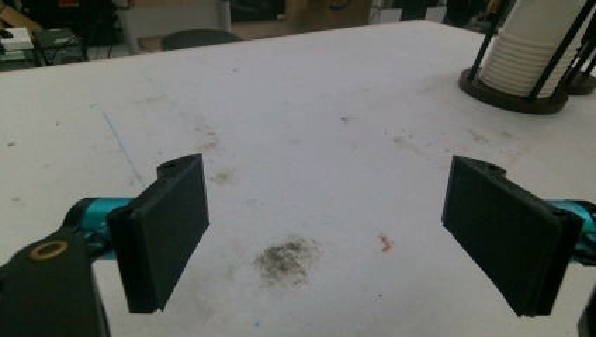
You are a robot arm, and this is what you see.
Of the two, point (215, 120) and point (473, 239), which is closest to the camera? point (473, 239)
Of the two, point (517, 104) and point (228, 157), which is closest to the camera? point (228, 157)
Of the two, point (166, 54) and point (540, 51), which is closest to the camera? point (540, 51)
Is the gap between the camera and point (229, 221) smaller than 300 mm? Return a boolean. true
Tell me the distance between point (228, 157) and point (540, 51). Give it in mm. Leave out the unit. 305
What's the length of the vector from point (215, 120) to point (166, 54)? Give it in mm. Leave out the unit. 186
